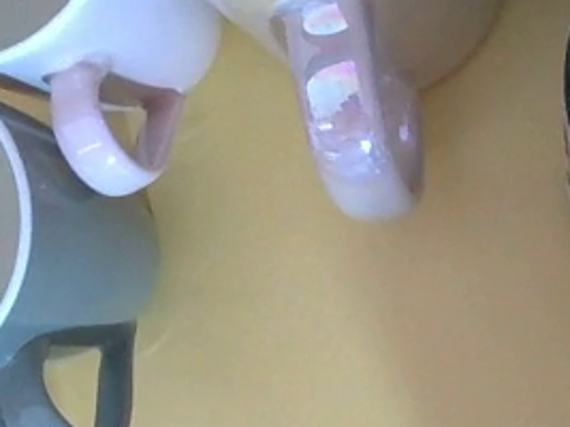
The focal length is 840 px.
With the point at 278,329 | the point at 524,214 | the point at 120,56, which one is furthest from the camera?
the point at 278,329

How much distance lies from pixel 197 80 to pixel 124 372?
103 millimetres

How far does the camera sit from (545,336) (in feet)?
0.842

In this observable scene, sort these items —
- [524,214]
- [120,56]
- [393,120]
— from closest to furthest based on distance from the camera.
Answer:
[393,120] → [120,56] → [524,214]

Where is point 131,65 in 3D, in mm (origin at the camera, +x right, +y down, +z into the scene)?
(-43, -41, 238)

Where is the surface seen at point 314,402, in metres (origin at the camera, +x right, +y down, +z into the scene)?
(0.010, 0.064, 0.278)

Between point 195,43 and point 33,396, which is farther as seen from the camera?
point 195,43

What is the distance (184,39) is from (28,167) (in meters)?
0.075

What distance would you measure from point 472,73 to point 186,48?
0.306ft

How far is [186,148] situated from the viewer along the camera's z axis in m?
0.306

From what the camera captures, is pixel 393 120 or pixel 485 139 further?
pixel 485 139

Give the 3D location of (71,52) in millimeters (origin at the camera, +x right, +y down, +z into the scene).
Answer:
(-54, -41, 217)

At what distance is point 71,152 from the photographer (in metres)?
0.216

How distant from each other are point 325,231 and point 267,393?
0.193 feet

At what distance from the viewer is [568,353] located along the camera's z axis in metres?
0.254

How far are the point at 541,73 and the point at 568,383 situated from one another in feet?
0.325

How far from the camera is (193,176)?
30.4cm

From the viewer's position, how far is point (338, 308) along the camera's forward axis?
0.280 m

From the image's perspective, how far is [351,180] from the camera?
197 mm

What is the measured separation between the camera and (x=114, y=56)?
229 mm

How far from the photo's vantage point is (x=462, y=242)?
26.9 centimetres

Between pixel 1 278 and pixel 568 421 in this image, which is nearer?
pixel 1 278

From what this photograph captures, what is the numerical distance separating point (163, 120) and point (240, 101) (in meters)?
0.047
